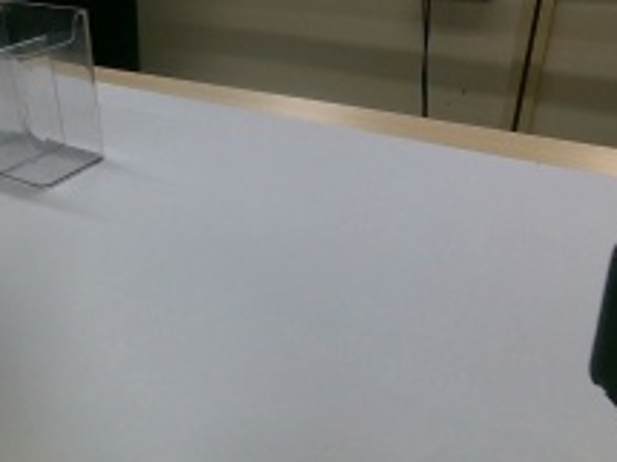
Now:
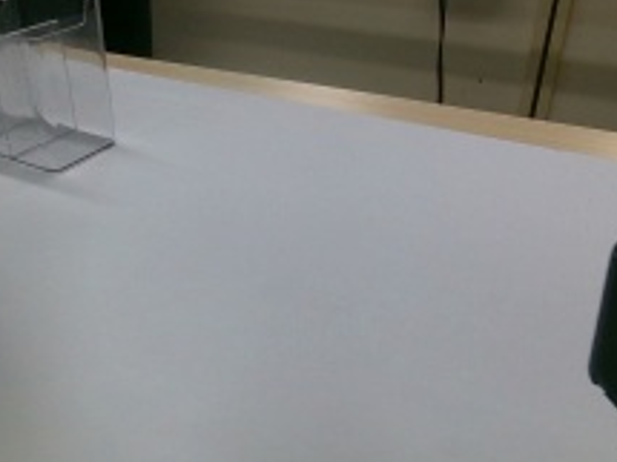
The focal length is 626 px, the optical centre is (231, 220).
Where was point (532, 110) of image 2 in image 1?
[515, 123]
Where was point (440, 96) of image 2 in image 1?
[425, 109]
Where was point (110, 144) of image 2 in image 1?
[99, 159]
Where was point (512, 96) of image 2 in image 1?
[495, 108]
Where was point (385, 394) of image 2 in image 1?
[376, 407]
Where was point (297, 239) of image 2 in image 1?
[286, 253]
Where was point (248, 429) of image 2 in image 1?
[240, 443]
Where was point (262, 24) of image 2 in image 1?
[249, 37]
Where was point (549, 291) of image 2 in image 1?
[535, 302]
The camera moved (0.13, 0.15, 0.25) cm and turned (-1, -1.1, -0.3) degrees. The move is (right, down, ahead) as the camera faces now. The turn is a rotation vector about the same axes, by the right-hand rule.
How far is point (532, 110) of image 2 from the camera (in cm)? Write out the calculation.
Same point in image 1: (515, 123)
Lens distortion: small
Corrected for the turn = (515, 123) rotated by (1, 1.1, 0.3) degrees = (531, 112)
Shift in y = 112 - 110 = 2 px, too small to triangulate
Depth: about 144.9 cm
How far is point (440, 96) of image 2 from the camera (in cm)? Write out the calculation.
Same point in image 1: (425, 109)
Lens distortion: small
Corrected for the turn = (425, 109) rotated by (1, 1.1, 0.3) degrees = (440, 98)
Shift in y = 98 - 96 = 2 px, too small to triangulate
Depth: about 151.3 cm
